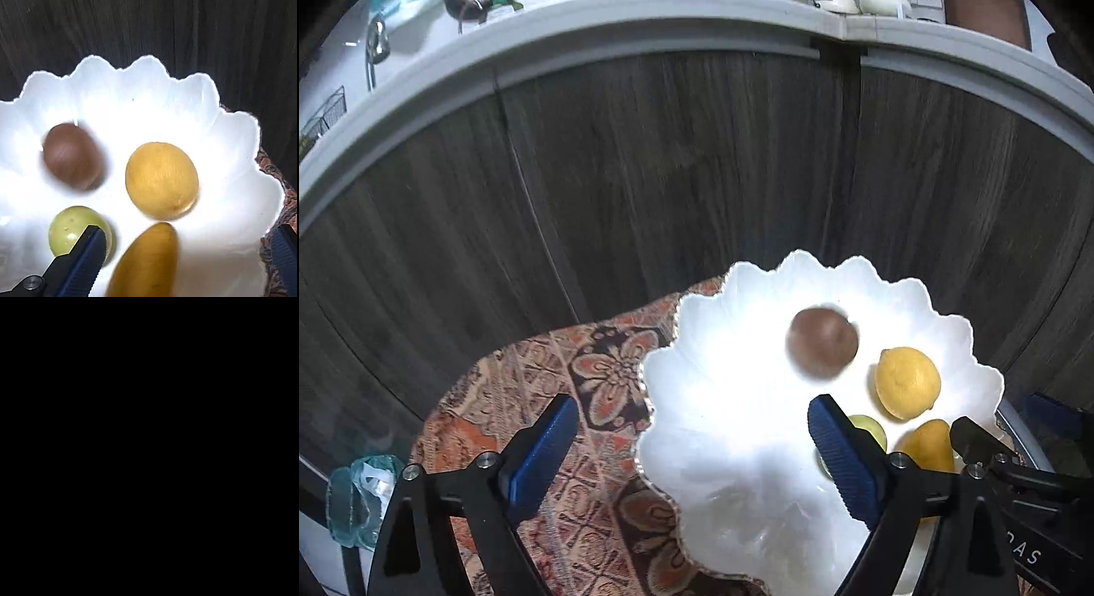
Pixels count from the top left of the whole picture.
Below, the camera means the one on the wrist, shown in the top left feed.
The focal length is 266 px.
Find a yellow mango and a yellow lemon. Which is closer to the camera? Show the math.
Yellow mango: pixel (143, 278), depth ≈ 14.0 cm
Yellow lemon: pixel (161, 181), depth ≈ 17.7 cm
Comparison: 14.0 < 17.7
Closer: yellow mango
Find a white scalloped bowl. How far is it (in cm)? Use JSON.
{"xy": [140, 84], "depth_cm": 24.9}
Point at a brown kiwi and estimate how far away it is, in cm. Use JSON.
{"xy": [72, 161], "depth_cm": 18.2}
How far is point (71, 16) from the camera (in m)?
0.331
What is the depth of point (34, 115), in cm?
23.7
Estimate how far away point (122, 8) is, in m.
0.363
